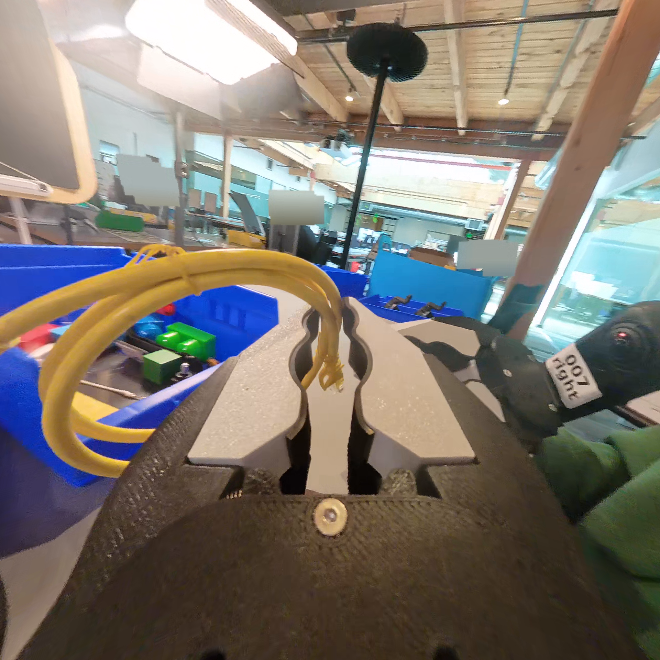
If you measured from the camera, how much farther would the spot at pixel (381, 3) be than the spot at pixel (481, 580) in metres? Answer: 1.60 m.
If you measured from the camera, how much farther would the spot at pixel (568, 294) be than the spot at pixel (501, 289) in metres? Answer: 1.45 m.
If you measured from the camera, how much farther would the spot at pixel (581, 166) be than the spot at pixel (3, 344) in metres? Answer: 1.21 m.
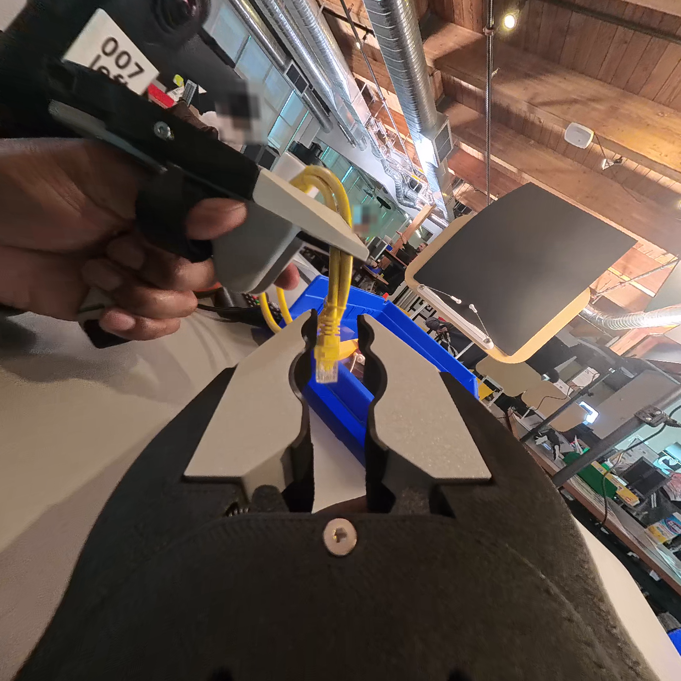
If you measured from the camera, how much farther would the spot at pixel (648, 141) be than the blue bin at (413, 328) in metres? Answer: 1.97 m.
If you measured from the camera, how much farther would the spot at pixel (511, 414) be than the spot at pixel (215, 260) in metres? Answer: 1.93 m.
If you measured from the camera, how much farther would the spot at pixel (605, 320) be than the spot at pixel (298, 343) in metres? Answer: 4.84 m.
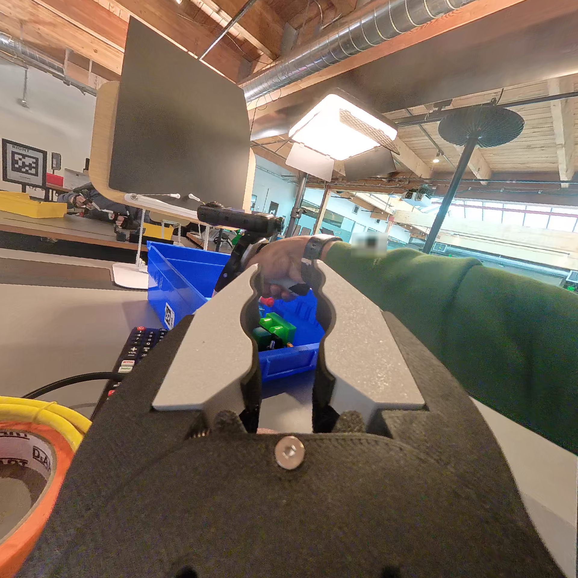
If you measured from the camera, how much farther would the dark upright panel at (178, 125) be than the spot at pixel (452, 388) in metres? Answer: 0.49 m.
